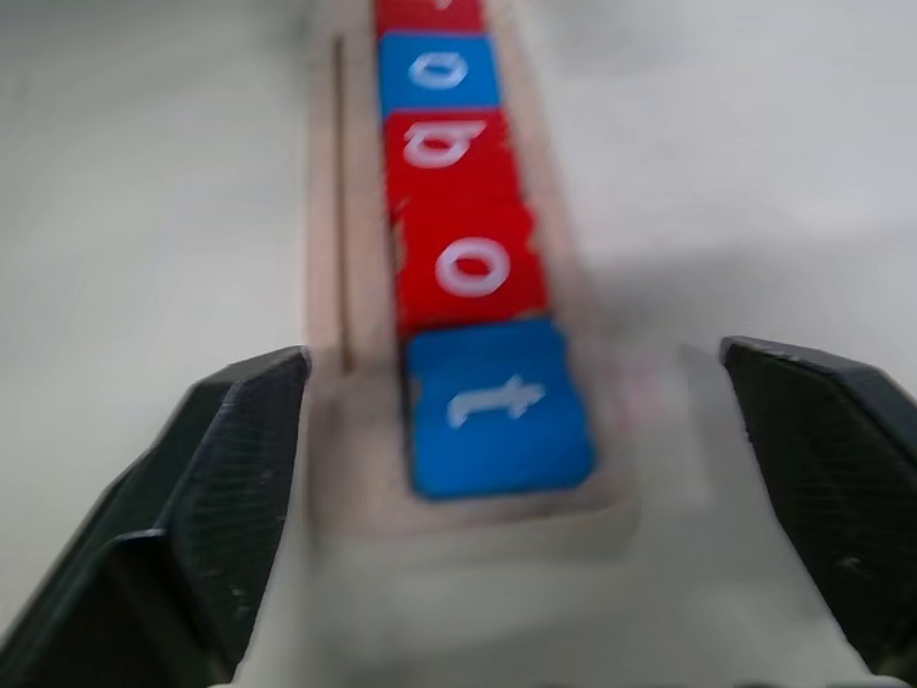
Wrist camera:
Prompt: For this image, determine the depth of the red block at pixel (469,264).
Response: ~11.2 centimeters.

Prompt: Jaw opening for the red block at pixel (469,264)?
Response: ~2.8 centimeters.

